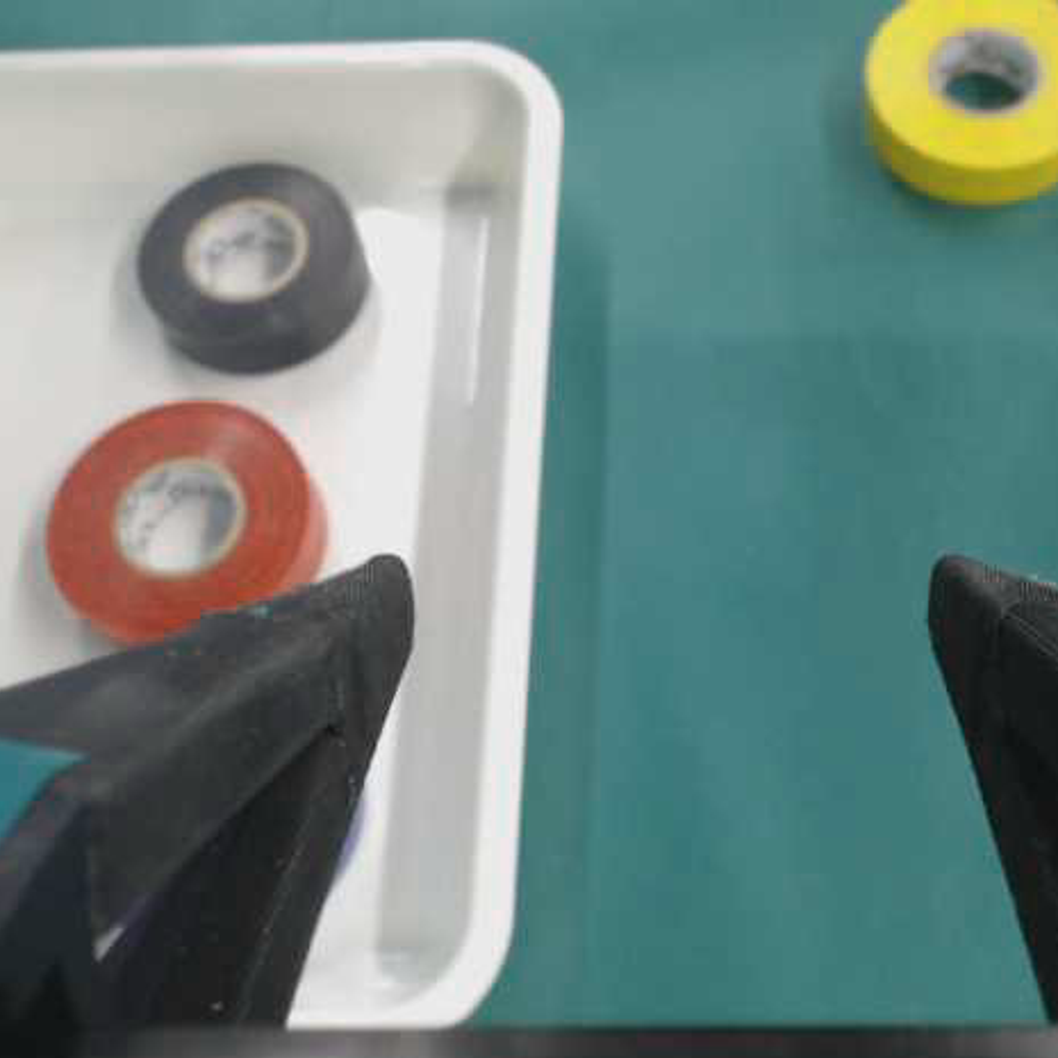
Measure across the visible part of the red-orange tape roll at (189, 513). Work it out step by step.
True size ~ 7.4 cm
Edge pixels: (51, 563), (304, 467)
Size in the image = sqrt((304 - 51)**2 + (563 - 467)**2) = 271 px
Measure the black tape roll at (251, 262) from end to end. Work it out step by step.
True size ~ 6.5 cm
Edge pixels: (157, 316), (351, 219)
Size in the image = sqrt((351 - 157)**2 + (316 - 219)**2) = 217 px
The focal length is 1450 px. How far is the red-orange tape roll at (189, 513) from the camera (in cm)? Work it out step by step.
Depth = focal length * true size / size in the image = 1450 * 7.4 / 271 = 39.6 cm
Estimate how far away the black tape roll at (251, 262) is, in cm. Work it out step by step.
Depth = focal length * true size / size in the image = 1450 * 6.5 / 217 = 43.4 cm
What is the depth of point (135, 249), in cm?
47.2
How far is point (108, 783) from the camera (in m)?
0.097
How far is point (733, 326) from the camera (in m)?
0.450
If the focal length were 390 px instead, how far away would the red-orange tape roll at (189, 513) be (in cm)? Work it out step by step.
Depth = focal length * true size / size in the image = 390 * 7.4 / 271 = 10.6 cm
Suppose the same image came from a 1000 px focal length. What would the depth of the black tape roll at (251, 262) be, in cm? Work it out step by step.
Depth = focal length * true size / size in the image = 1000 * 6.5 / 217 = 30.0 cm
